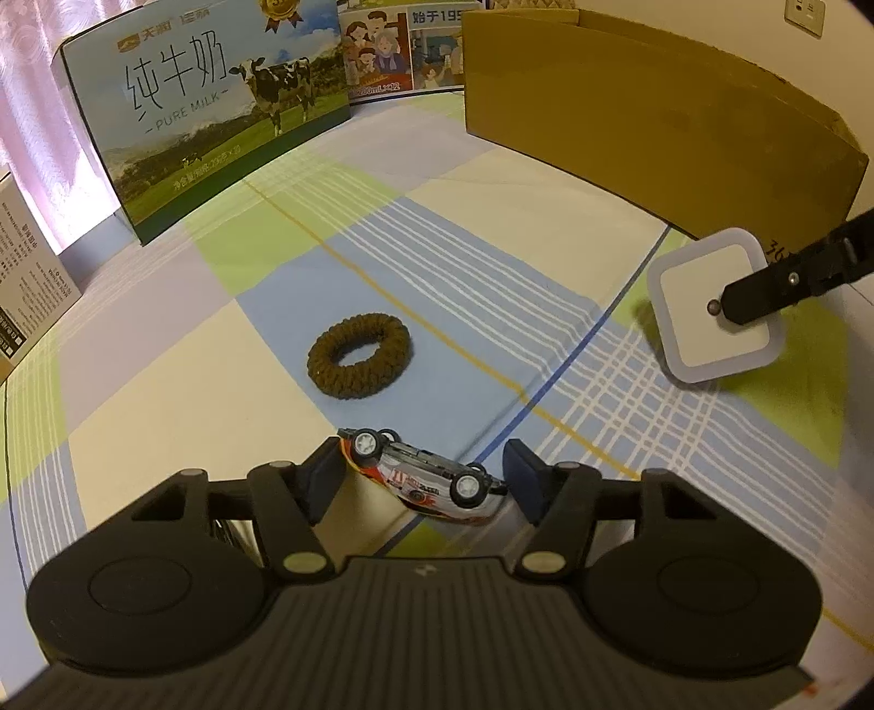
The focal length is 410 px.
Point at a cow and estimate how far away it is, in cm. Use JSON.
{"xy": [274, 84], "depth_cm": 31.0}
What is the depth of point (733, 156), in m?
0.185
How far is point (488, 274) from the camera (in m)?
0.234
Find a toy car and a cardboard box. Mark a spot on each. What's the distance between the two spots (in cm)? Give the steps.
Toy car: pixel (438, 486), depth ≈ 12.9 cm
Cardboard box: pixel (662, 119), depth ≈ 21.0 cm
Offset across the image ≈ 25.5 cm
Depth offset = 21.0 − 12.9 = 8.1 cm
Straight-line distance = √(offset across the image² + depth offset²) = √(25.5² + 8.1²) = 26.8 cm
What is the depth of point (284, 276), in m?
0.244
